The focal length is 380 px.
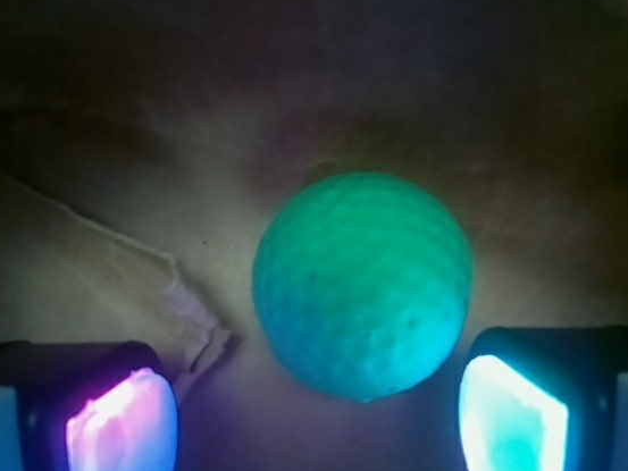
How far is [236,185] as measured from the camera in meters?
0.085

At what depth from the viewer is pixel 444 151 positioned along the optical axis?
7.5 centimetres

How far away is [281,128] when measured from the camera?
77mm

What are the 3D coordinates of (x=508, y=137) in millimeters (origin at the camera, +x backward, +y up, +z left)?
(-70, 18, -36)

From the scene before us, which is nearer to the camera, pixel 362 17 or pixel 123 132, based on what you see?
pixel 362 17

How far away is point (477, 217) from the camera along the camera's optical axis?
0.278ft

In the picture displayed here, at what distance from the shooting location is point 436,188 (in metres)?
0.082

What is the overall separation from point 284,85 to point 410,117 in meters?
0.024

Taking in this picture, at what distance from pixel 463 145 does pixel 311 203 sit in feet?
0.112

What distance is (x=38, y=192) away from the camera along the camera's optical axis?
8.2cm

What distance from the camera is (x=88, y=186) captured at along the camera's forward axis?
0.270 feet

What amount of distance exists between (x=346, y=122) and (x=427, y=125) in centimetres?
1.5

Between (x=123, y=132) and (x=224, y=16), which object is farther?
(x=123, y=132)

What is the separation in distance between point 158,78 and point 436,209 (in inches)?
2.24

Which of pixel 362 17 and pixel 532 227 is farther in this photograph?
pixel 532 227

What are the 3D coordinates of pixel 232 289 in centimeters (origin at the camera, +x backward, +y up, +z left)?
(-8.3, -1.2, 1.8)

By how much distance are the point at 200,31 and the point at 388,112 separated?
0.119ft

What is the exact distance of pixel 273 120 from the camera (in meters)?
0.075

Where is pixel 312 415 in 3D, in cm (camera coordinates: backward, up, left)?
(-8.1, -3.9, 0.0)

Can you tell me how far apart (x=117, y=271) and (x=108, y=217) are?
1.3 cm

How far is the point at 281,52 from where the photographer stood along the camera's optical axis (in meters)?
0.063
